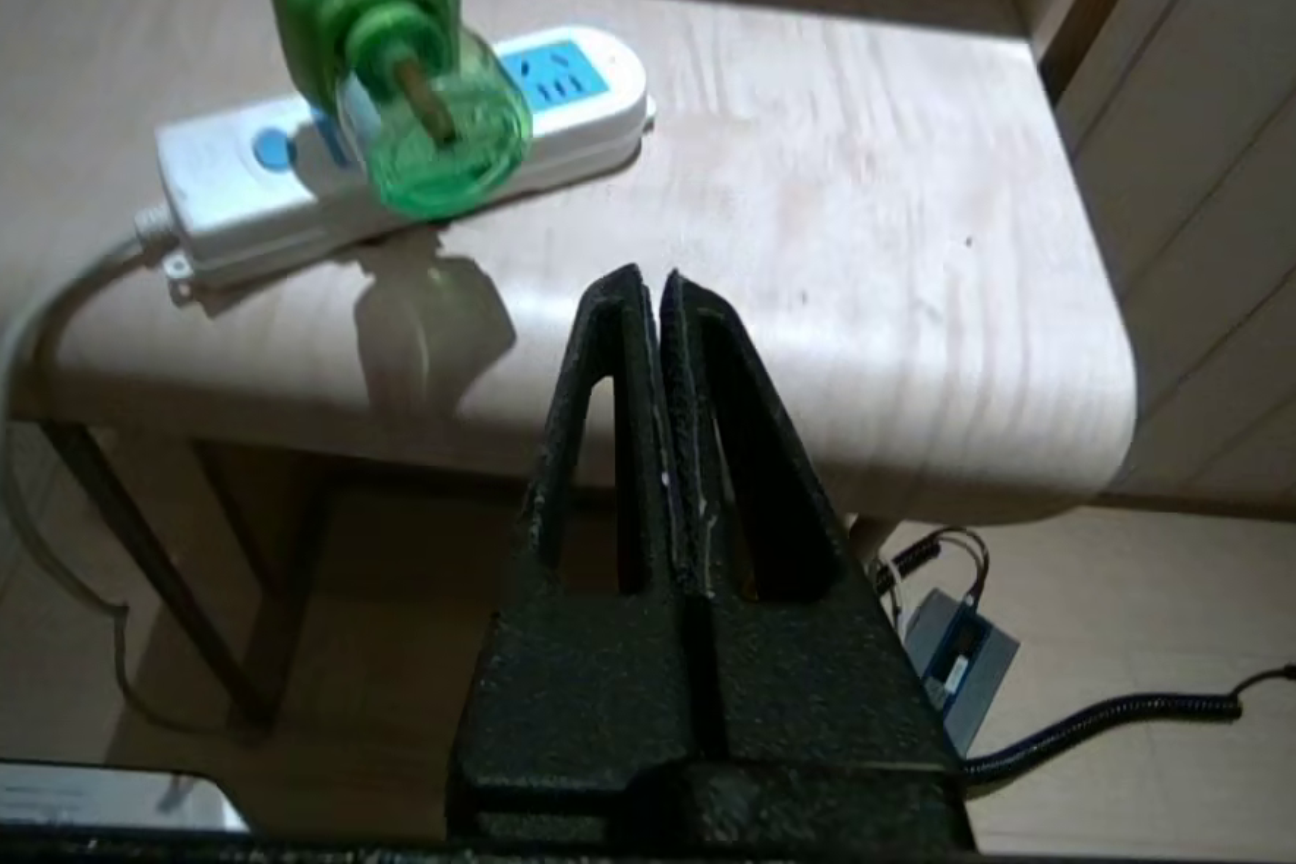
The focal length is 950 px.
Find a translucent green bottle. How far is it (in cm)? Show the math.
Position in the image: (388, 63)
Opposite edges: (303, 94), (460, 23)
Span in the image = √((460 − 303)² + (94 − 23)²) = 172 px
Actual span ≈ 4.9 cm
Distance = focal length × actual span ÷ span in the image = 950 × 4.9 ÷ 172 = 27.1 cm
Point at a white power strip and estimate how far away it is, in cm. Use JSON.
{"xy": [271, 199], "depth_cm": 29.9}
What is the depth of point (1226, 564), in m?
1.16
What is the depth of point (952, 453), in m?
0.32
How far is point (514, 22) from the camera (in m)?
0.42
